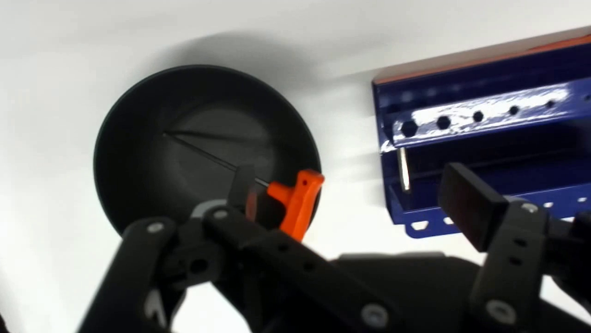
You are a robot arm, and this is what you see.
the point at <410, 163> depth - 0.325 m
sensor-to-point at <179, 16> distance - 0.318 m
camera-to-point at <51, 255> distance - 0.399 m
